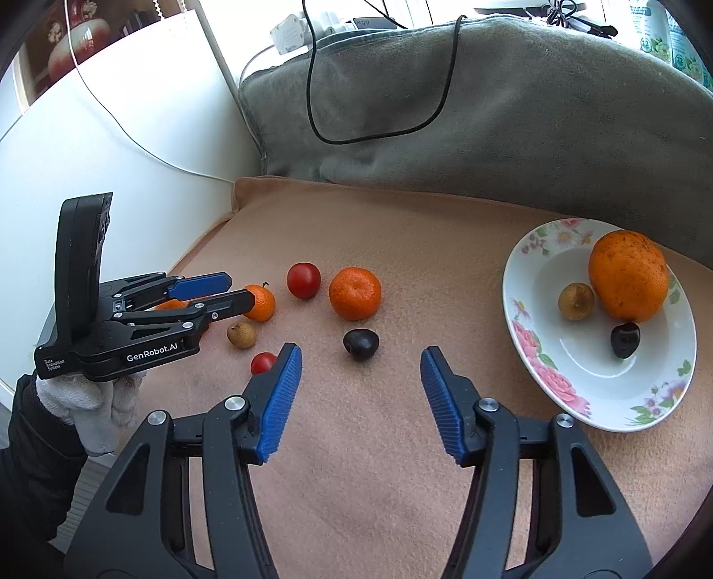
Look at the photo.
**Question:** In this image, is the dark fruit at (360, 342) narrower than 0.01 meters?
**Answer:** no

**Question:** At what distance from the camera does the flowered plate at (543, 332) appear? Give it in meters.
**Answer:** 0.148

